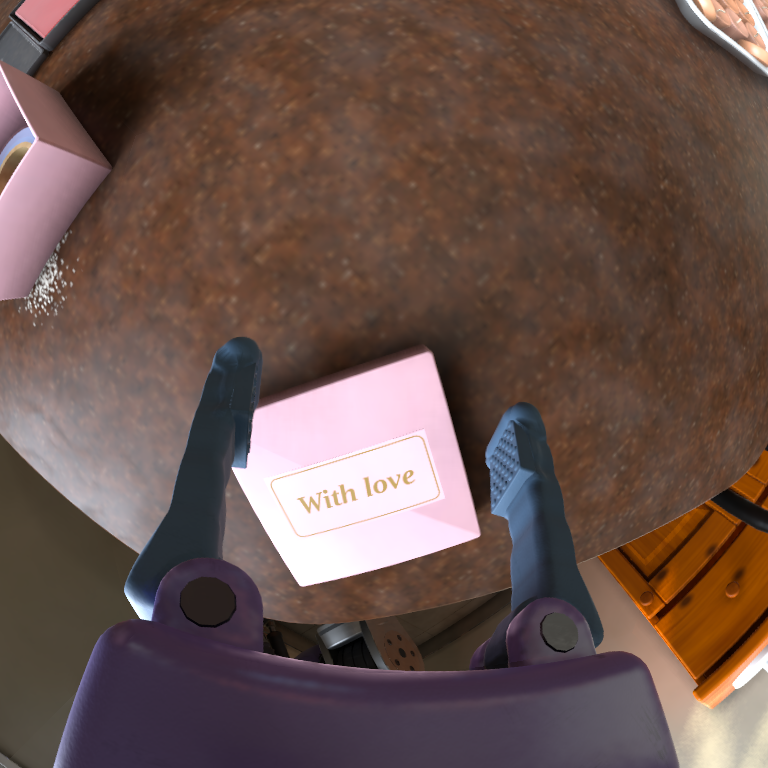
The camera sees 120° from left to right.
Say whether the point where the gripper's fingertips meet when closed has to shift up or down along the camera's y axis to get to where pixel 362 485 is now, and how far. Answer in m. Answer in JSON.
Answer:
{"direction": "down", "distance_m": 0.041}

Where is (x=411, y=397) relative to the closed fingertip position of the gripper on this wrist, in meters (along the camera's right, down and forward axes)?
(0.012, -0.001, 0.025)

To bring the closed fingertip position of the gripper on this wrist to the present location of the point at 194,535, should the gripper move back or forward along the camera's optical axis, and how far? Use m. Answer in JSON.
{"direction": "back", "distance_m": 0.077}

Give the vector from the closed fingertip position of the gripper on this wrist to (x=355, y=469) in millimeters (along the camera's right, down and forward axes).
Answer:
(-13, 32, 32)

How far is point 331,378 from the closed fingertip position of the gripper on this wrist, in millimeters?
39

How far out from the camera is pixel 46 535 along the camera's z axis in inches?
27.54

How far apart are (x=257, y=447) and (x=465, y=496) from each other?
0.104m

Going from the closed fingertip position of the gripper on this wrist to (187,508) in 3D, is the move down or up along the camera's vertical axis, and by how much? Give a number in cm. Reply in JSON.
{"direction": "down", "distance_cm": 1.7}

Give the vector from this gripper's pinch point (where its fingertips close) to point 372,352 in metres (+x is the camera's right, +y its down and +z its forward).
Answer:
(-0.005, -0.022, 0.039)

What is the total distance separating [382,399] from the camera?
0.526 feet

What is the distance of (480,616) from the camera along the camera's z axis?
3.936ft

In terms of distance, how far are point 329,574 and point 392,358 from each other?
12.3cm

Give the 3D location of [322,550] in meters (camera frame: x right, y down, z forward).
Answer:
(-0.032, 0.088, 0.179)

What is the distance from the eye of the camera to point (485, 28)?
0.432 ft

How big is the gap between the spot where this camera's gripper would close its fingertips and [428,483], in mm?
59

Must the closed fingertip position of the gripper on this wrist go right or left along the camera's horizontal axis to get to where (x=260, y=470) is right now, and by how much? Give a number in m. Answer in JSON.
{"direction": "left", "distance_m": 0.058}

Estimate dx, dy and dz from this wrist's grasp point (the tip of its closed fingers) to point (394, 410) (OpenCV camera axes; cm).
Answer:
(0.5, 0.4, 2.6)

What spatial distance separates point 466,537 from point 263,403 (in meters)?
0.126

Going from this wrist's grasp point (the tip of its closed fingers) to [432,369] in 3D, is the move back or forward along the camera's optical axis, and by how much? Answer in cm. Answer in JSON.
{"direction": "forward", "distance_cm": 2.3}

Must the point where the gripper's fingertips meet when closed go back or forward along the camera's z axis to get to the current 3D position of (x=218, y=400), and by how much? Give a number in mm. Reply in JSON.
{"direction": "back", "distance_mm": 39}
